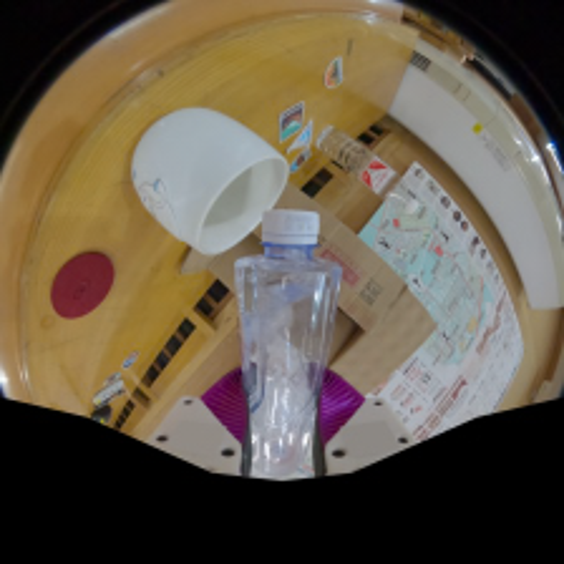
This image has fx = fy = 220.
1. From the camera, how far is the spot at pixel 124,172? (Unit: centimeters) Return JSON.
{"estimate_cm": 12.3}
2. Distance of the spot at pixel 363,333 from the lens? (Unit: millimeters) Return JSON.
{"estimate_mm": 361}
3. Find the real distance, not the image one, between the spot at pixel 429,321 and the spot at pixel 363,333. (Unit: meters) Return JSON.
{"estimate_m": 0.129}
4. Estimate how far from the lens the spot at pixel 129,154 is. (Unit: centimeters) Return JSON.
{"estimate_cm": 11.4}
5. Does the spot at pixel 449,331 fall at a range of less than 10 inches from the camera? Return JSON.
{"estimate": false}
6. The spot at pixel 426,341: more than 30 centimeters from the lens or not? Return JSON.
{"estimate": true}
